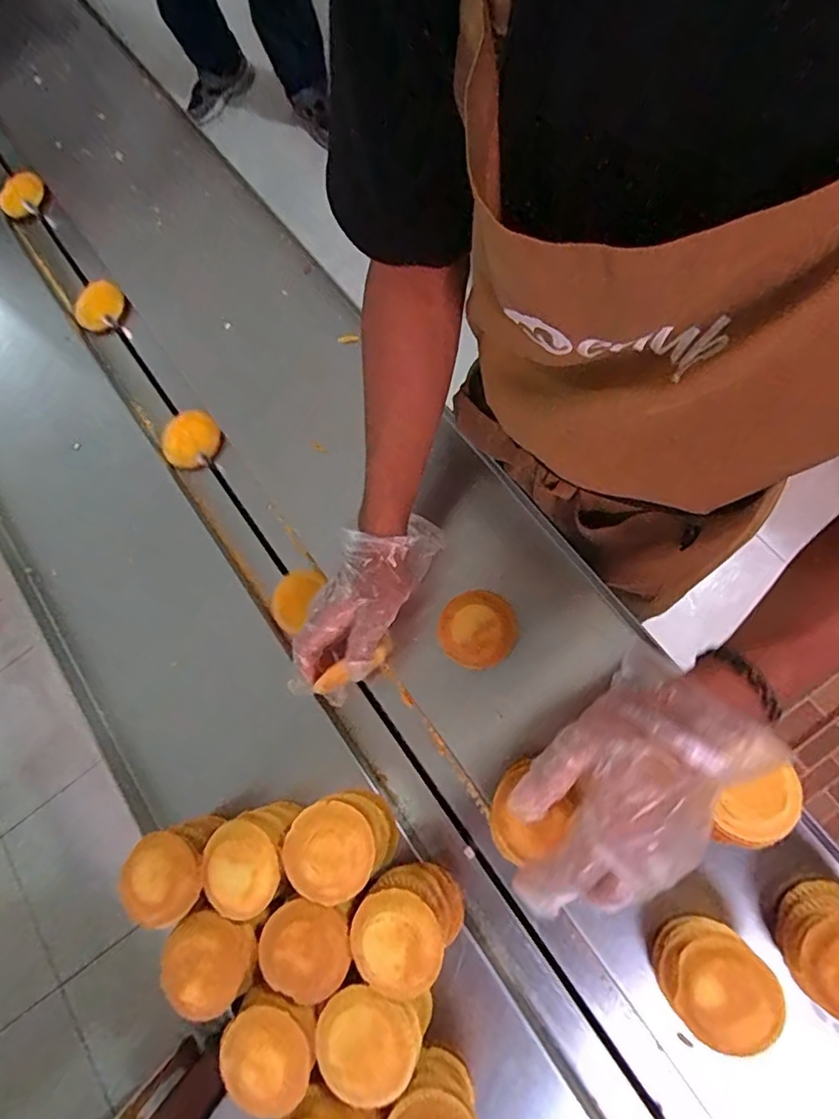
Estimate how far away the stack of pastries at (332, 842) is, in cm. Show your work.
Edges: (284, 839), (395, 838)
Physical size ≈ 9.4 cm
Size in pixels = √((395 − 284)² + (839 − 838)²) = 111 px
Focal length ≈ 540 px
Depth = focal length × physical size ÷ size in pixels = 540 × 9.4 ÷ 111 = 45.7 cm
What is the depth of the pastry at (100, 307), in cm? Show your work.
Edges: (100, 279), (100, 334)
Physical size ≈ 7.4 cm
Size in pixels = 334 − 279 = 55 px
Depth = focal length × physical size ÷ size in pixels = 540 × 7.4 ÷ 55 = 72.7 cm
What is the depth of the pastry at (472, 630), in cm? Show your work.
Edges: (436, 630), (518, 630)
Physical size ≈ 7.8 cm
Size in pixels = 518 − 436 = 82 px
Depth = focal length × physical size ÷ size in pixels = 540 × 7.8 ÷ 82 = 51.4 cm
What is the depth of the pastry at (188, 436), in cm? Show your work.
Edges: (160, 440), (223, 440)
Physical size ≈ 7.7 cm
Size in pixels = 223 − 160 = 63 px
Depth = focal length × physical size ÷ size in pixels = 540 × 7.7 ÷ 63 = 66.0 cm
